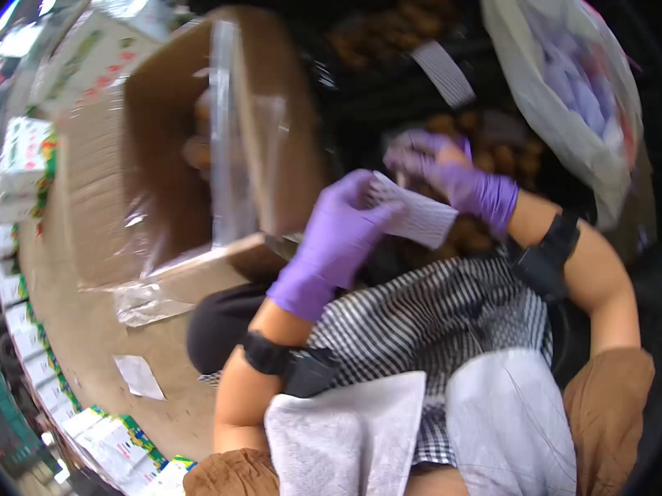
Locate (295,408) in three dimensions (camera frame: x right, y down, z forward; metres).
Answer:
(-0.032, 0.153, 0.204)

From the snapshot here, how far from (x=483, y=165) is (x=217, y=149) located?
1.574 ft

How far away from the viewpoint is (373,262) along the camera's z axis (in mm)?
352

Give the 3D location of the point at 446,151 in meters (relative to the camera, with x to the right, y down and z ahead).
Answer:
(0.129, -0.106, 0.247)

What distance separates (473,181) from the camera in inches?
9.20

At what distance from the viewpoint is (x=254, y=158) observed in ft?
0.999

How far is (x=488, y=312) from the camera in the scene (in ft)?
1.083

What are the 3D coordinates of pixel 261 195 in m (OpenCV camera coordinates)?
(-0.088, -0.067, 0.311)

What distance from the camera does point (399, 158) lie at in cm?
28.1

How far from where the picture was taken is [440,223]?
0.252 meters

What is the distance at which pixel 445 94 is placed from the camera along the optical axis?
30.3 cm

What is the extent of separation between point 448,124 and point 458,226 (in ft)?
0.690

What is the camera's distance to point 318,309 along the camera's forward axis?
23.9 centimetres

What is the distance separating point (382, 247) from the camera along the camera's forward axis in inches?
13.59

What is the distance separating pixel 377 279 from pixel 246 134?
0.272 m

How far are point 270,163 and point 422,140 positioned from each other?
0.631 ft
